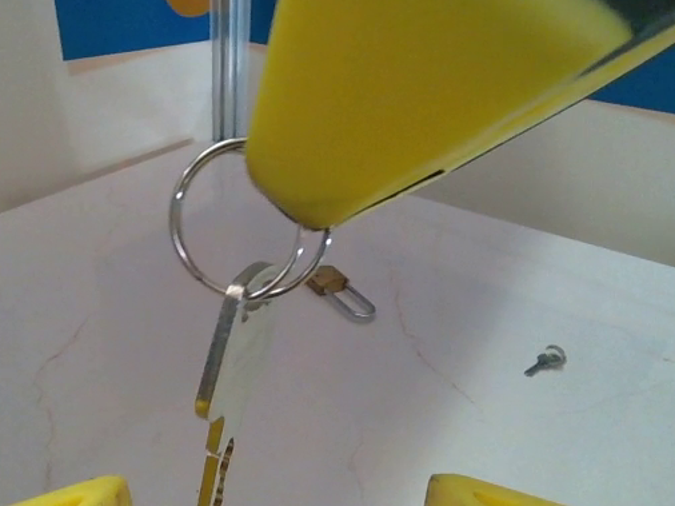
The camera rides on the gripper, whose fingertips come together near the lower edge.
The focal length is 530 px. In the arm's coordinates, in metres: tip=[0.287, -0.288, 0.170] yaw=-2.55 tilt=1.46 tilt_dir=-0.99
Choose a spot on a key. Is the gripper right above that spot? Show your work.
Key: pixel (554, 358)
Spot straight below the gripper: (277, 503)
Offset right in the picture ≈ 0.214 m
Offset up in the picture ≈ 0.243 m
Picture right, in the arm's axes = (cos(yaw), sin(yaw)) = (cos(-2.55), sin(-2.55)) = (-0.830, -0.558)
Picture up, in the arm's axes = (-sin(yaw), cos(yaw)) = (0.558, -0.830)
Move = offset right × picture right + offset up × picture up = 0.214 × (-0.830, -0.558) + 0.243 × (0.558, -0.830) = (-0.042, -0.321) m
Goal = tip + move = (0.287, -0.288) + (-0.042, -0.321) = (0.245, -0.609) m
Distance to move = √((-0.042)² + (-0.321)²) = 0.324 m
Lined up (within 0.02 m)? 0.324 ≥ 0.02, so no
